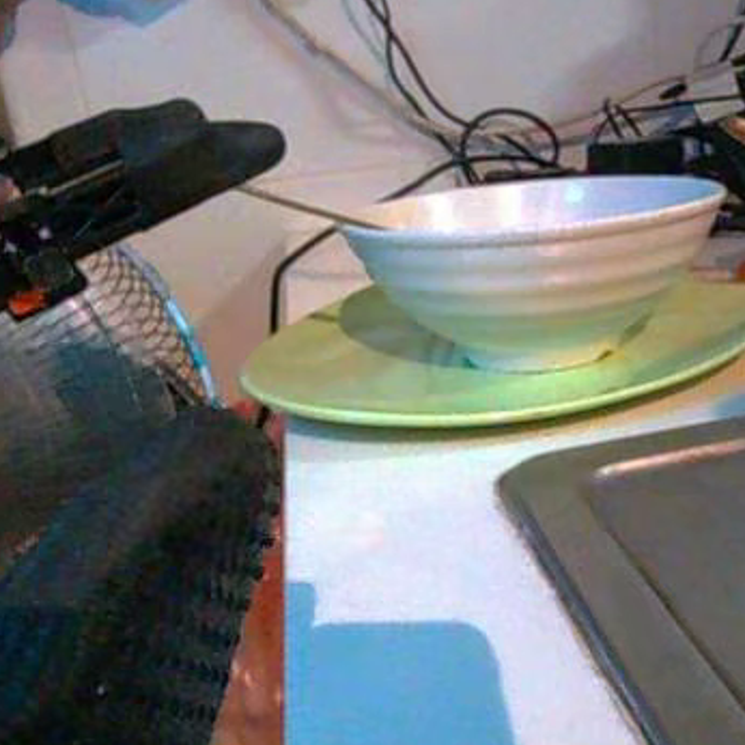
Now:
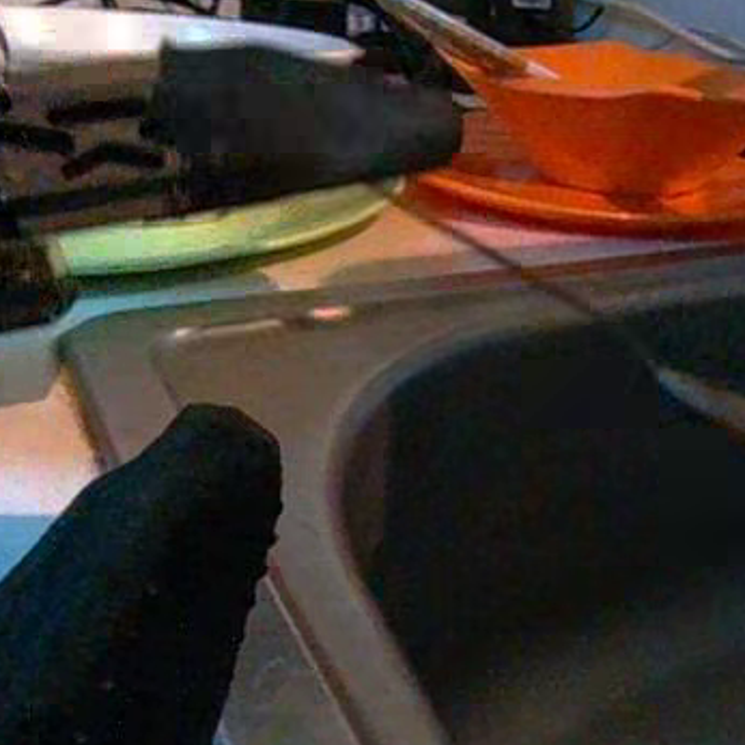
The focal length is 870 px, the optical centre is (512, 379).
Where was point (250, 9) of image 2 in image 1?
[596, 158]
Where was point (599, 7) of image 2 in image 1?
out of view
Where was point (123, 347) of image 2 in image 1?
[557, 488]
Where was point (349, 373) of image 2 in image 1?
out of view
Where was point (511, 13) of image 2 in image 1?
out of view
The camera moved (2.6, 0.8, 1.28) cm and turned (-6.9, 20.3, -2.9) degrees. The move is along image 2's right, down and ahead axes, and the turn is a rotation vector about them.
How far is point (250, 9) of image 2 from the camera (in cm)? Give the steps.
Same point in image 1: (596, 158)
Lens distortion: small
Without the rotation = (596, 158) rotated by (6.9, -20.3, 2.9) degrees = (294, 30)
Disparity in x = 294 - 250 = 44 px
Pixels from centre = 294 - 512 = -218 px
Depth = (focal length * move right - pixels from centre * move ahead) / disparity = (870 * 2.6 - (-218) * 1.28) / 44 = (2262 - (-279.04)) / 44 = 2541.04 / 44 = 57.8 cm
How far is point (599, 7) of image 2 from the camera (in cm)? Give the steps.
Same point in image 1: out of view, so can't triangulate
Depth by eye ≈ 70.8 cm
